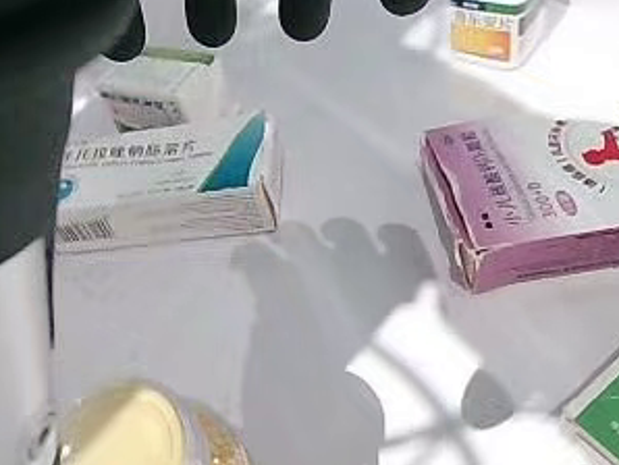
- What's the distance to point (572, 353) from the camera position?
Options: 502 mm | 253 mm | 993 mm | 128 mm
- 253 mm
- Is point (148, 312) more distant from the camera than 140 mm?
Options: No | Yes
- Yes
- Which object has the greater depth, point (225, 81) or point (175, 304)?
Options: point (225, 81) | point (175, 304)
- point (225, 81)
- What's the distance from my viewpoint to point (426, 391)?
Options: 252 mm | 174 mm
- 252 mm
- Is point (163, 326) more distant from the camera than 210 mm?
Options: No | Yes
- Yes
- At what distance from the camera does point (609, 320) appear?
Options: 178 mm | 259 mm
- 259 mm
